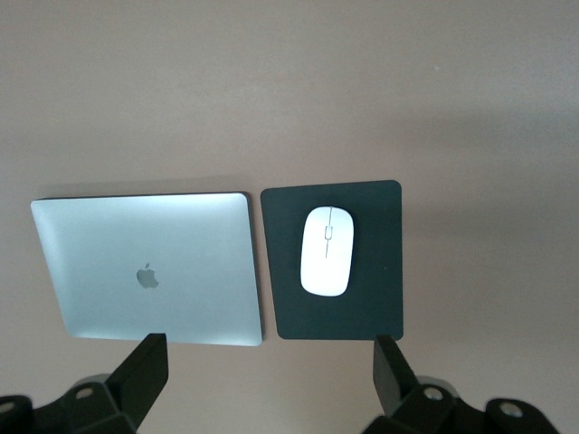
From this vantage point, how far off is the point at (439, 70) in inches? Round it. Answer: 14
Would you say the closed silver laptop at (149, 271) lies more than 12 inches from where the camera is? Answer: yes
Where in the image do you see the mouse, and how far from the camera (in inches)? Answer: (327, 251), 16 inches
